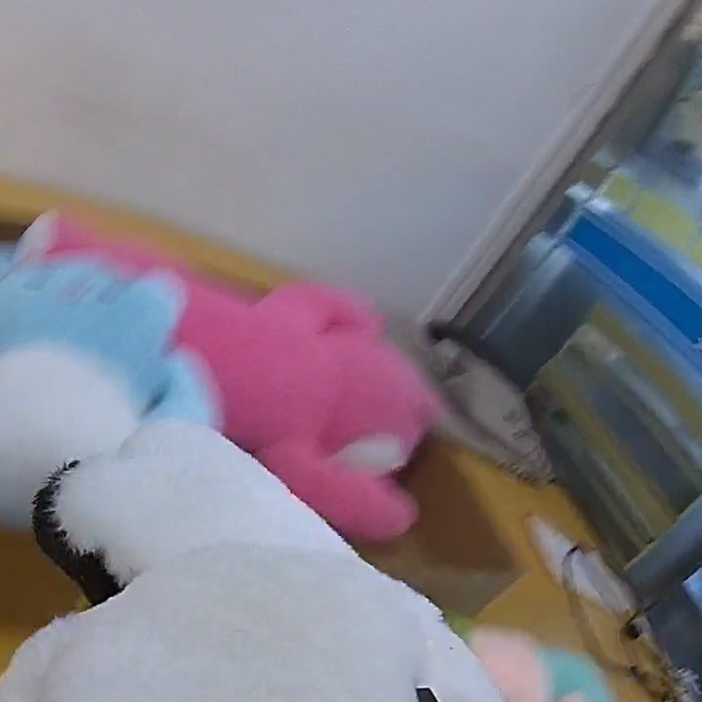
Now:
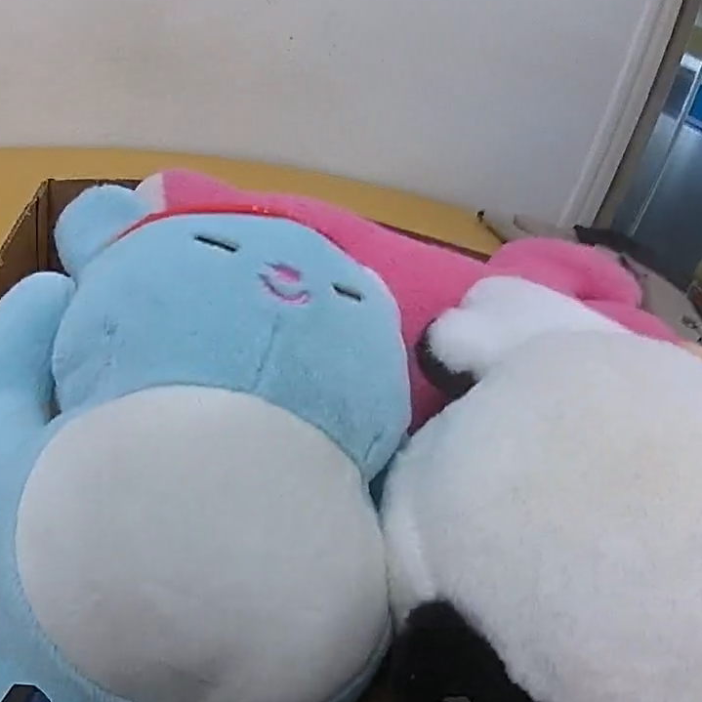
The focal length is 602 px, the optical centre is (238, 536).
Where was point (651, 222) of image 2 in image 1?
[506, 326]
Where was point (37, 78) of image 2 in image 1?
[3, 109]
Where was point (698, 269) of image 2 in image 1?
[539, 373]
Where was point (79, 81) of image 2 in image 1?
[37, 121]
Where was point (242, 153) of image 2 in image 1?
[153, 211]
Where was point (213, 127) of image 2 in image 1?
[135, 184]
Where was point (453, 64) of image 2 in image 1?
[355, 166]
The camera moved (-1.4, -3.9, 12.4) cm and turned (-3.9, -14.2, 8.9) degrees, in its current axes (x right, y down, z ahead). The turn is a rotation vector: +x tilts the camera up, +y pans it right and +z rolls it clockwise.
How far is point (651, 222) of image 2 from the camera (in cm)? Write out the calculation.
In image 1: (506, 326)
Lens distortion: too large to triangulate
Depth by eye: about 75.6 cm
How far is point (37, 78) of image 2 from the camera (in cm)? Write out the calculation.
In image 1: (3, 109)
Lens distortion: too large to triangulate
Depth by eye: about 53.3 cm
